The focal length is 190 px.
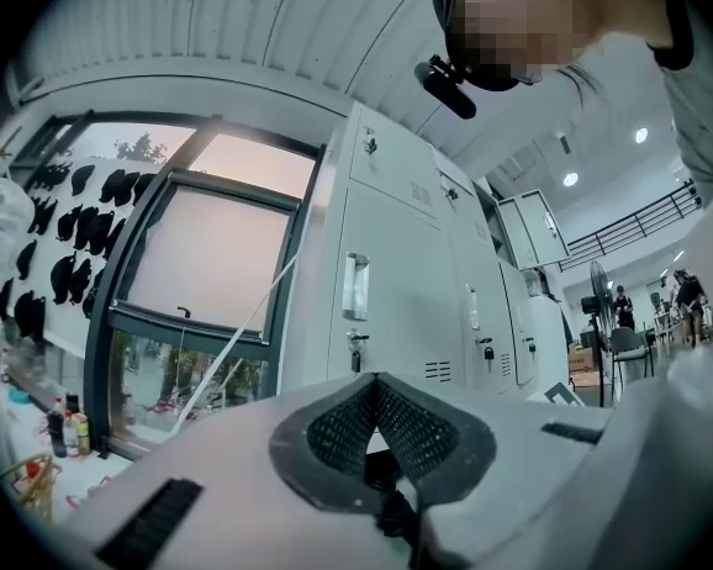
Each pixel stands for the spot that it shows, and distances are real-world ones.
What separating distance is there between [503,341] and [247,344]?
3.291 feet

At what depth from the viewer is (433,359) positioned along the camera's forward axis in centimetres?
30.8

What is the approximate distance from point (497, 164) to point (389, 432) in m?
2.176

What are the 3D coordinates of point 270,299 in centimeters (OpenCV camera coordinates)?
(-42.9, 7.2, 89.2)

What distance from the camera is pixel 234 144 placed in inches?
44.28

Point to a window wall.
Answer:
(209, 264)

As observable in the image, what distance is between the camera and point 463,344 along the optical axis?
1.155ft

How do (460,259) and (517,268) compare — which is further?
(517,268)

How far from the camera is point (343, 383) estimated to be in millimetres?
98

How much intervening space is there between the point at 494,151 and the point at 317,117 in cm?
155.2

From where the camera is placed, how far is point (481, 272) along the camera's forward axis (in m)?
0.473

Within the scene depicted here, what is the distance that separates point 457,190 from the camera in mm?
582

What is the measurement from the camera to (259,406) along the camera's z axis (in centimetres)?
7.3

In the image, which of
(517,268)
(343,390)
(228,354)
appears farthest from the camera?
(228,354)

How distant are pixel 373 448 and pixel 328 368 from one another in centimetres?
13.9

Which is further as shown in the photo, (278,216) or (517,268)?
(278,216)

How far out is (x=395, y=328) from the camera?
0.293m

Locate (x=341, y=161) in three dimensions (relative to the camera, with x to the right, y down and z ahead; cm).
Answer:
(-3.7, -27.1, 36.1)
